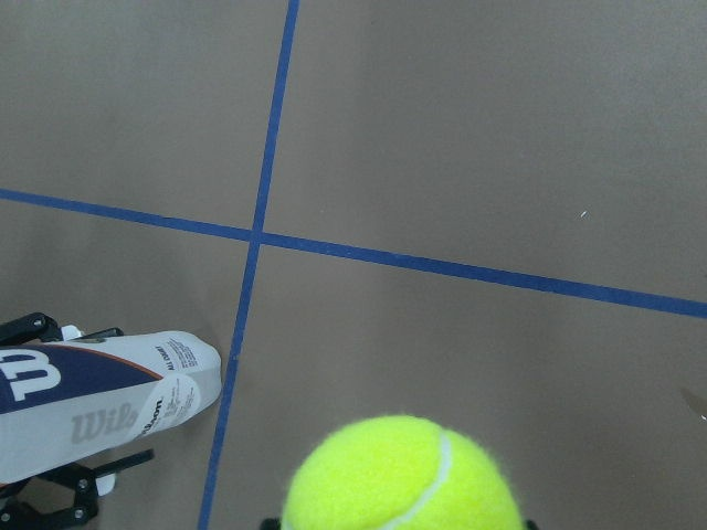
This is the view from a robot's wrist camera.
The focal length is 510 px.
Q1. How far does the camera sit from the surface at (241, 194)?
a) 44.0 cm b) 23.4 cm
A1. a

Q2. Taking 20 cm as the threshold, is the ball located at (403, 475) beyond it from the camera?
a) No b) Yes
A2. a

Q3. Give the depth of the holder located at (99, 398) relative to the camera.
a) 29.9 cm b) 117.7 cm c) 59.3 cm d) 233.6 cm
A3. a

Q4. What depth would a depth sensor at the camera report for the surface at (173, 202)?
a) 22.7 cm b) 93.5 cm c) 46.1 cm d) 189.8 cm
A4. c

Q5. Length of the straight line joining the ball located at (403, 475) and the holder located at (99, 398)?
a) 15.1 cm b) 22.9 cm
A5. b

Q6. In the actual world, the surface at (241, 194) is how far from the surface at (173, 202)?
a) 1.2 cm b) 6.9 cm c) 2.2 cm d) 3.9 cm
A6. b

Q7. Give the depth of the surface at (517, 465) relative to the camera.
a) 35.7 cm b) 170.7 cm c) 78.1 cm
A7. a

